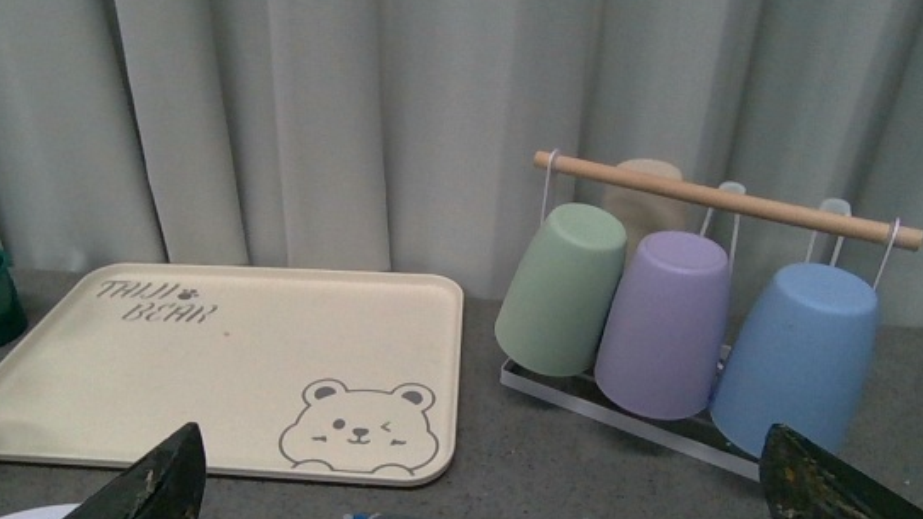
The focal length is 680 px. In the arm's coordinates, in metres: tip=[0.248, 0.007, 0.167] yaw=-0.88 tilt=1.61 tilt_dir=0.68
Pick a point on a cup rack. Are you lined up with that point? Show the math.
Cup rack: pixel (694, 434)
Going straight down, the gripper lands: below the image
Gap right in the image ≈ 0.187 m
Gap up in the image ≈ 0.301 m
Image right, in the arm's axes = (cos(yaw), sin(yaw)) = (cos(-0.88), sin(-0.88)) = (0.637, -0.771)
Image up, in the arm's axes = (-sin(yaw), cos(yaw)) = (0.771, 0.637)
Move = gap right × image right + gap up × image up = 0.187 × (0.637, -0.771) + 0.301 × (0.771, 0.637) = (0.351, 0.048) m
Target = tip + move = (0.248, 0.007) + (0.351, 0.048) = (0.599, 0.055) m
Length of the move = √(0.351² + 0.048²) = 0.354 m
Lined up (within 0.02 m)? 0.354 ≥ 0.02, so no
